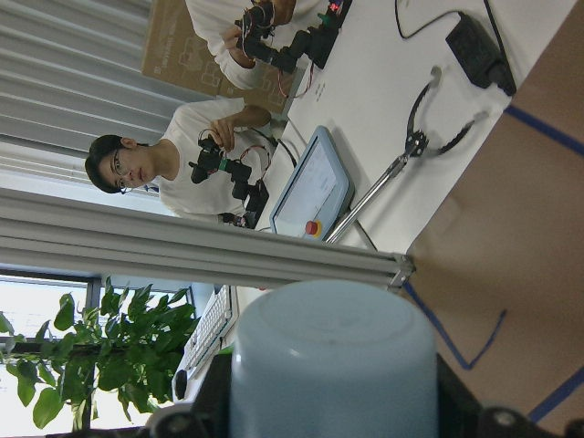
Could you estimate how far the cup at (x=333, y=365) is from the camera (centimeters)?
10.0 centimeters.
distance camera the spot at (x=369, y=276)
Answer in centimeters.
57.1 centimeters.
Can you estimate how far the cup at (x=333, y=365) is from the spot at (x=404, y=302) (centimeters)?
3.8 centimeters.
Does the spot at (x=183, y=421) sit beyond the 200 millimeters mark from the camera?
No.
